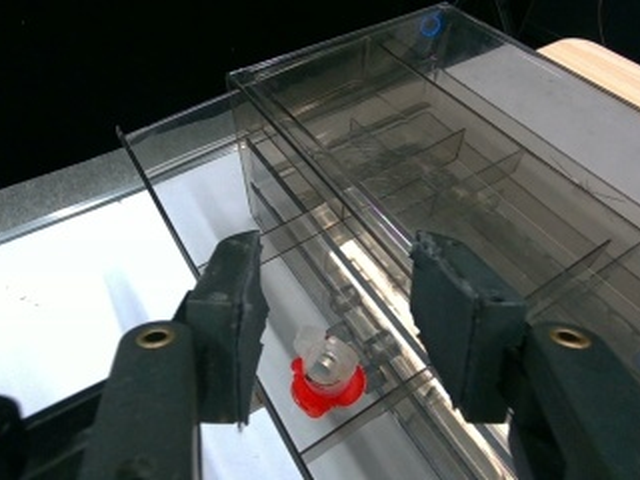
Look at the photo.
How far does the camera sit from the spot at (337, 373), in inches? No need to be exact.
about 5 inches
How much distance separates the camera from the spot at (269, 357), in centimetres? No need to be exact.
about 22 centimetres
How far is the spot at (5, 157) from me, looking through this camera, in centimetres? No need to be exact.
about 104 centimetres
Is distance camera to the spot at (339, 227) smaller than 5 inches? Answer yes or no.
no
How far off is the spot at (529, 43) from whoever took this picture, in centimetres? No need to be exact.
about 130 centimetres
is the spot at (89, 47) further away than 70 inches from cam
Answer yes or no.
no
